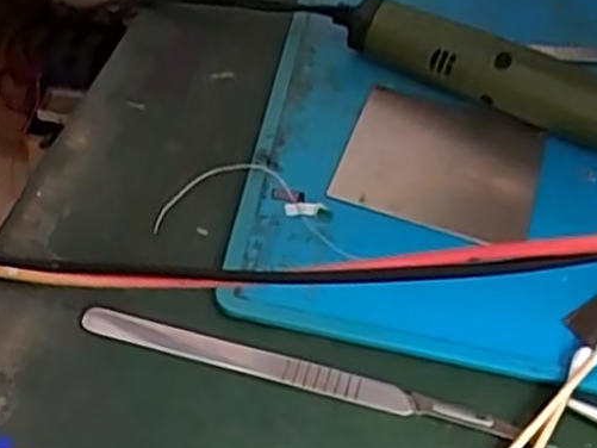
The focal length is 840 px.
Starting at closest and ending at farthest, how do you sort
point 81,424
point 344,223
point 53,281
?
point 81,424 → point 53,281 → point 344,223

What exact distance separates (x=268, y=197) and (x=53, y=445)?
111 millimetres

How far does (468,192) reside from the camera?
305 millimetres

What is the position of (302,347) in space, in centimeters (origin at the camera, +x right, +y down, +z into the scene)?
(0.1, 3.6, 24.8)

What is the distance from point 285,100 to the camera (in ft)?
1.071

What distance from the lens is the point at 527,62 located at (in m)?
0.318

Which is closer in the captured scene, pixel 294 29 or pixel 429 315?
pixel 429 315

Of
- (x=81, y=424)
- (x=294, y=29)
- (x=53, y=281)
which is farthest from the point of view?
(x=294, y=29)

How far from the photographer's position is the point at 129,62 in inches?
12.82

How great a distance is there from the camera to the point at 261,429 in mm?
231

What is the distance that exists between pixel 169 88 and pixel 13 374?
0.136 metres

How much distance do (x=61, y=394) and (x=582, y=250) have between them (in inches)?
5.48

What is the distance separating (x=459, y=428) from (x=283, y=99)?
14.6cm

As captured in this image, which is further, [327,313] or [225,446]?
[327,313]

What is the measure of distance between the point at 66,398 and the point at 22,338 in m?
0.024

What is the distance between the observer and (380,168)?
1.027 feet

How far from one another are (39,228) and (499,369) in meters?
0.150

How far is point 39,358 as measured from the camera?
0.235 metres

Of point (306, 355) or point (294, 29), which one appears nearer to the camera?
point (306, 355)

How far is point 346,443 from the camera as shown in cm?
23.0

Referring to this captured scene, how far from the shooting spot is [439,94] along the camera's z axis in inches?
13.07

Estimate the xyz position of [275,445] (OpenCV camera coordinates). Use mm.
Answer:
(-6, 60, 227)

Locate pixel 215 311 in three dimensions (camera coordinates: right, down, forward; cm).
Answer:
(-2.5, 2.6, 25.1)
